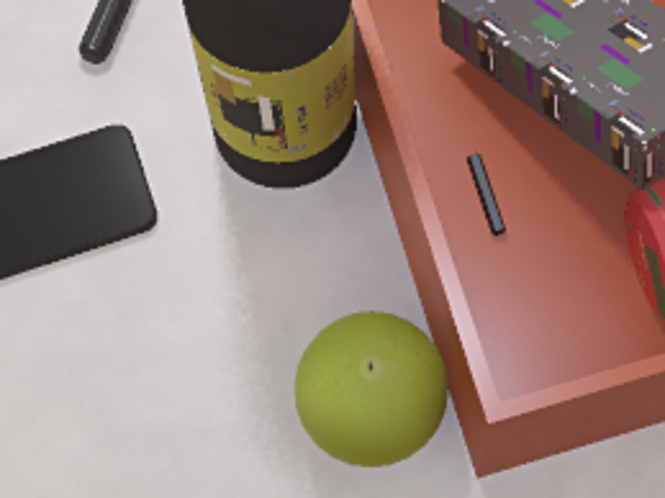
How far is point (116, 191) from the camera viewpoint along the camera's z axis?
0.992 metres

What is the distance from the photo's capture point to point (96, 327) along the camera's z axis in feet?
3.187

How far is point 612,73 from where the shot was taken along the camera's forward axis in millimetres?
909

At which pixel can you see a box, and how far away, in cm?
[599,60], 91.8 cm

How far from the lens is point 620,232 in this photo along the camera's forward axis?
3.207 ft

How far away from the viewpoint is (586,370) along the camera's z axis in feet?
3.112

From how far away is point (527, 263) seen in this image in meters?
0.973

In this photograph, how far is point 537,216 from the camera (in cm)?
98.3

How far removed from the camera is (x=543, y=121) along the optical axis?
1005 mm
